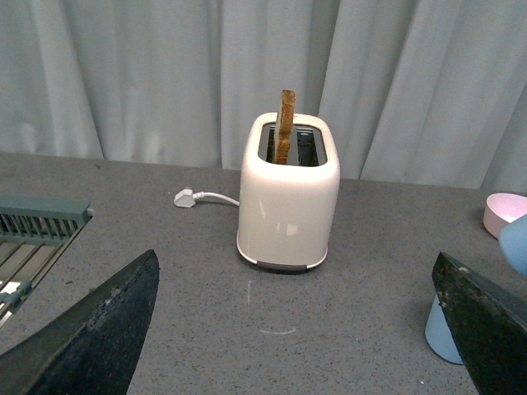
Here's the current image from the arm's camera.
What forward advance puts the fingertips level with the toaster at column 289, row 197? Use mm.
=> 274 millimeters along the approach axis.
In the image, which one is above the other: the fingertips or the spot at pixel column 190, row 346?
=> In the image, the fingertips are above the spot at pixel column 190, row 346.
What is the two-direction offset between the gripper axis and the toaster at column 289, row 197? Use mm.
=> Go 22 millimeters right and 131 millimeters down.
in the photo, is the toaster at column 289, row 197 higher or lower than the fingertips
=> The toaster at column 289, row 197 is higher in the photo.
